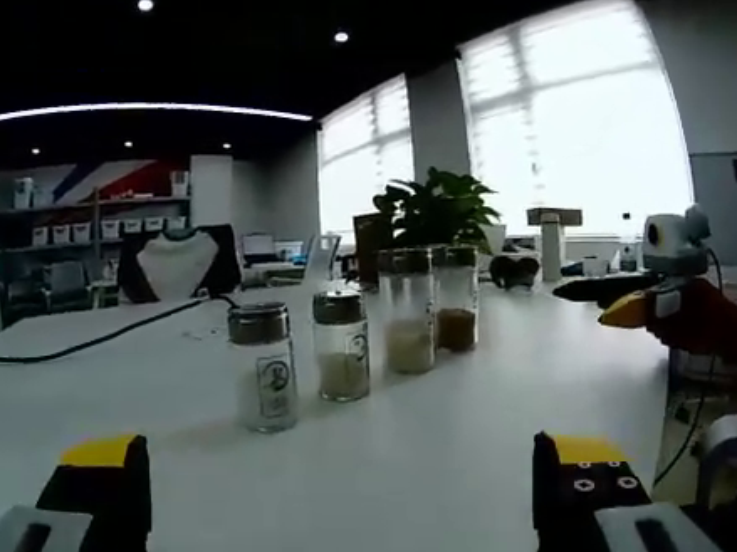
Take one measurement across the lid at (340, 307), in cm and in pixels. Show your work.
Real span ≈ 4.0 cm
Edges: (313, 307), (363, 307)
Span in the image = 363 − 313 = 50 px
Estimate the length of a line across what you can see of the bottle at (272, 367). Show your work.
Real span ≈ 3.8 cm
Edges: (238, 371), (293, 365)
Span in the image = √((293 − 238)² + (371 − 365)²) = 55 px
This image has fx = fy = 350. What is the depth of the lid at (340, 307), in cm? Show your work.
Depth = focal length × real span ÷ span in the image = 350 × 4.0 ÷ 50 = 28.0 cm
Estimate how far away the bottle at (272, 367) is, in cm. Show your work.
Depth = focal length × real span ÷ span in the image = 350 × 3.8 ÷ 55 = 24.2 cm
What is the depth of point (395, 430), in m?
0.229
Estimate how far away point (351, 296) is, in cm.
28.2
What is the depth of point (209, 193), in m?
4.896
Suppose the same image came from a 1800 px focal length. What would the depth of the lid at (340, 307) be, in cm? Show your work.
Depth = focal length × real span ÷ span in the image = 1800 × 4.0 ÷ 50 = 144.0 cm
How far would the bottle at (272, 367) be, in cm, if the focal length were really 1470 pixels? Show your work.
Depth = focal length × real span ÷ span in the image = 1470 × 3.8 ÷ 55 = 101.6 cm
